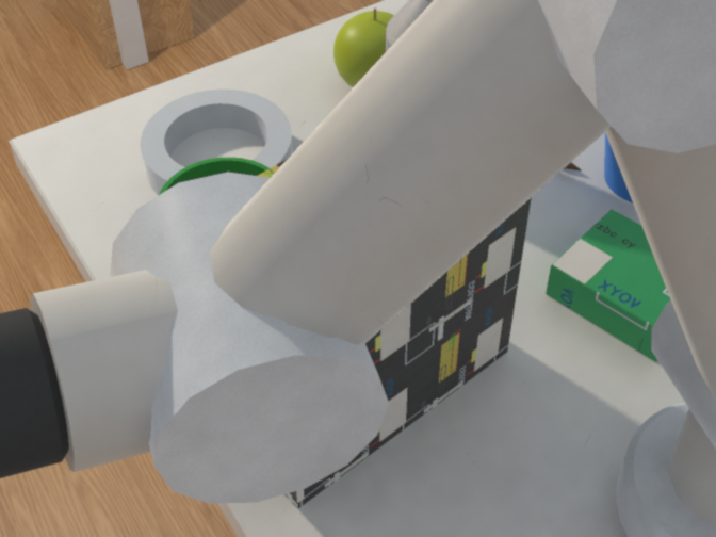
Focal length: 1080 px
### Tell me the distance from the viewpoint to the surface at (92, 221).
76.3 centimeters

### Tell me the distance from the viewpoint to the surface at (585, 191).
77.9 centimeters

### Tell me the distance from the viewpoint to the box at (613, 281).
68.1 centimeters

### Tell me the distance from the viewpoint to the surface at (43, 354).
34.7 centimeters

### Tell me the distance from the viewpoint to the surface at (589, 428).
64.3 centimeters

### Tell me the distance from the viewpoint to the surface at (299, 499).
60.1 centimeters

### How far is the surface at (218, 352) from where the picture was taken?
34.4 centimeters

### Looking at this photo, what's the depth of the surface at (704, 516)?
56.0 centimeters

